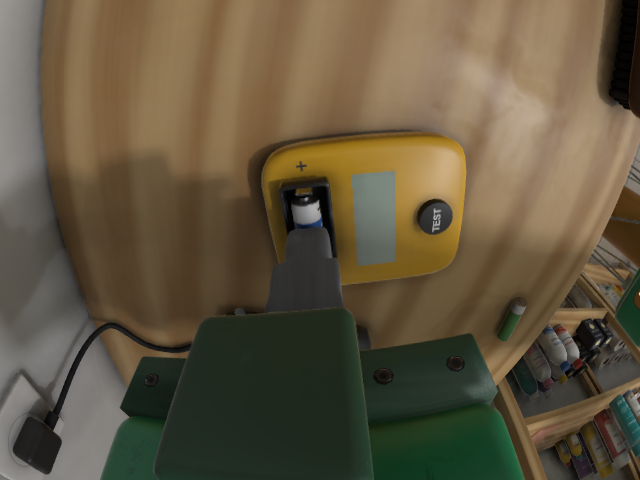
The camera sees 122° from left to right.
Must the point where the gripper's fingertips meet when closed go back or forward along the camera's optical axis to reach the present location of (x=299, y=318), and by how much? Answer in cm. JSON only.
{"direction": "back", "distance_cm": 10.4}

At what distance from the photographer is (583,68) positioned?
13.1cm

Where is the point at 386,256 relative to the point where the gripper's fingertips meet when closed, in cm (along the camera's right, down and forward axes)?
(4.6, 0.5, 2.6)

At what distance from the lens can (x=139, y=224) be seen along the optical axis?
0.629 ft

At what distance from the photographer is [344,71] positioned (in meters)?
0.146

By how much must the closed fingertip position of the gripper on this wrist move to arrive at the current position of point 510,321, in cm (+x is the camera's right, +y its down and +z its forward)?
(18.5, 7.1, 8.0)

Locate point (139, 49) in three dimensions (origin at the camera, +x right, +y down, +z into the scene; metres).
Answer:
(-0.107, -0.113, 0.131)

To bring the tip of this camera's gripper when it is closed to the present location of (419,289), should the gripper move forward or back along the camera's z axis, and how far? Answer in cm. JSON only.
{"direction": "forward", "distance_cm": 6.8}

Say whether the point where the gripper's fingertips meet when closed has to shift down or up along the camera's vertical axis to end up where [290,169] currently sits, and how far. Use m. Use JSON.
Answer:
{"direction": "up", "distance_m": 0.043}

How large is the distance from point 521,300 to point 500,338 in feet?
0.158

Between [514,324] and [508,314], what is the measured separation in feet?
0.041

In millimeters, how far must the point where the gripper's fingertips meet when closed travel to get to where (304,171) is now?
42

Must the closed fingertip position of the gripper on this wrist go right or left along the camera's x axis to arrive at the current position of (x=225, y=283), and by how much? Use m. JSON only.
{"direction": "left", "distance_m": 0.067}

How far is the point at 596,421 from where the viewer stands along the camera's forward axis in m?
0.516

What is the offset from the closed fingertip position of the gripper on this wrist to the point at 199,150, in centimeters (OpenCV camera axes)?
(-6.8, -6.0, 0.9)

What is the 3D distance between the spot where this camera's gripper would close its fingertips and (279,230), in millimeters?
27

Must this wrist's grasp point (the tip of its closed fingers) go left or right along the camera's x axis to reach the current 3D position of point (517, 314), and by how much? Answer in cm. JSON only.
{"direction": "right", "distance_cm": 18.7}

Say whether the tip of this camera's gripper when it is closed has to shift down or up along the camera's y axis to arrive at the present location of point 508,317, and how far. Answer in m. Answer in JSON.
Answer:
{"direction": "down", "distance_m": 0.068}

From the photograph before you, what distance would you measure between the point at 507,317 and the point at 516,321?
0.033 feet

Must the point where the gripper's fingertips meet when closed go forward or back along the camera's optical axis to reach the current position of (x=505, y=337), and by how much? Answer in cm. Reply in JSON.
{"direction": "forward", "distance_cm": 8.9}
